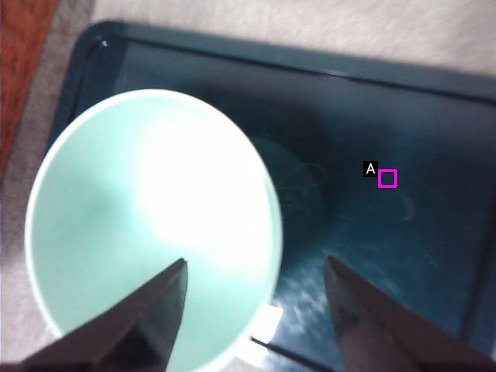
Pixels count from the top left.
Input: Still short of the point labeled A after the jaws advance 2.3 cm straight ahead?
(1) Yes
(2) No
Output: 1
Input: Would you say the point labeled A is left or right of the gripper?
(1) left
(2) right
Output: 2
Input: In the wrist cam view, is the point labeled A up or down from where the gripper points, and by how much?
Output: Up by 1.4 cm.
